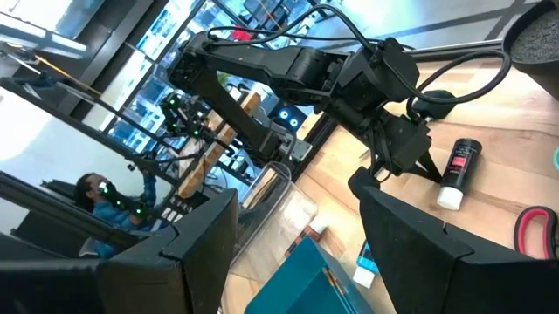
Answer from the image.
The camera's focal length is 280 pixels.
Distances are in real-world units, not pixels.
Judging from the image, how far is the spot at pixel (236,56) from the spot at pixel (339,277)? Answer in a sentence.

The estimated distance from the spot at pixel (339,277) to the spot at pixel (236,56) is 13.9 inches.

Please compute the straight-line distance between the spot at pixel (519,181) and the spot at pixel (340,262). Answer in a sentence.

As the crow flies, the spot at pixel (519,181) to the spot at pixel (340,262) is 10.9 inches.

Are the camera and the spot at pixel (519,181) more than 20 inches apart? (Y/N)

N

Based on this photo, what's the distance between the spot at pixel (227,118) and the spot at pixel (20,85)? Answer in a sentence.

The distance separating the spot at pixel (227,118) and the spot at pixel (20,85) is roughly 68.1 inches.

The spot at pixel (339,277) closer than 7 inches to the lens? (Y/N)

N

